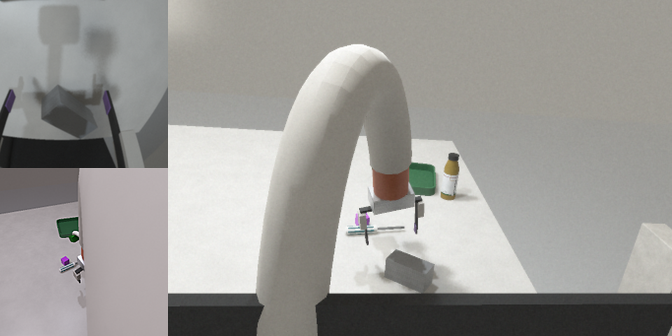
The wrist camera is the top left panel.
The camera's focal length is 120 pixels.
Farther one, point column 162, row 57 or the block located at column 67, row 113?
Point column 162, row 57 lies farther out.
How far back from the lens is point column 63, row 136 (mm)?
271 mm or so.
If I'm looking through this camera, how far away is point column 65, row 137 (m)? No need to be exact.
It's about 0.28 m away.
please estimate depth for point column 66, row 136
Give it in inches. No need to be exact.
The camera is 11 in from point column 66, row 136.
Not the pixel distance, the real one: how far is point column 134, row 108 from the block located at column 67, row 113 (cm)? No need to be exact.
Roughly 19 cm in a straight line.
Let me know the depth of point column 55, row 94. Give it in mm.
Maybe 180 mm.
